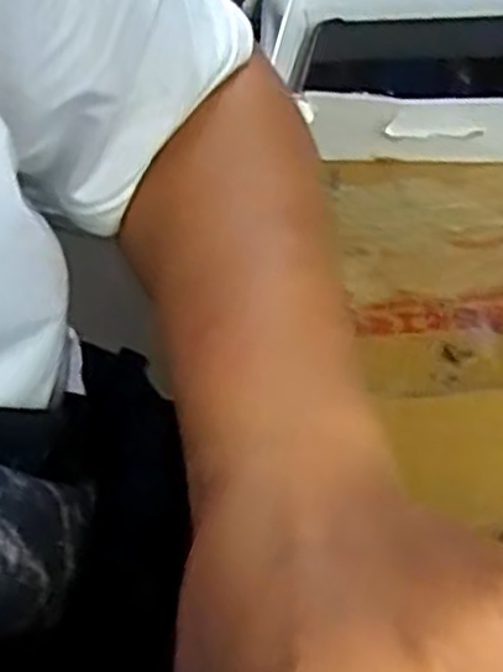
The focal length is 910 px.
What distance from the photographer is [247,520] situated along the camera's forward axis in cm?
22.7

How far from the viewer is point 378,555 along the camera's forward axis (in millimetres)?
209

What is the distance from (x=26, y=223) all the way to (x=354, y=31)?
1.023ft

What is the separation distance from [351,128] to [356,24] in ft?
0.291

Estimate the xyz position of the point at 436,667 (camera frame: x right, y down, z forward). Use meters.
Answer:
(0.035, 0.062, 0.180)

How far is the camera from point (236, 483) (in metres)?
0.235

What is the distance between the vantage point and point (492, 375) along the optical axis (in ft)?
1.230

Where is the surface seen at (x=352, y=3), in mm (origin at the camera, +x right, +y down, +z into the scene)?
(55, -181, 477)

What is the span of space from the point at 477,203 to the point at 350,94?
8.1 centimetres

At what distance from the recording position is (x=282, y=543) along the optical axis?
21.7cm

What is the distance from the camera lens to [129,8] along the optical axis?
27.0cm

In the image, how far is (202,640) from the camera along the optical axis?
214 millimetres

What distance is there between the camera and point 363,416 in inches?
10.06

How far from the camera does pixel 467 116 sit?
1.330ft

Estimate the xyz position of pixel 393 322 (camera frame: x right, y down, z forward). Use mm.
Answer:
(63, -6, 399)

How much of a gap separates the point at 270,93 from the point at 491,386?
0.486ft

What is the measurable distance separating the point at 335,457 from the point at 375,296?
0.576 feet
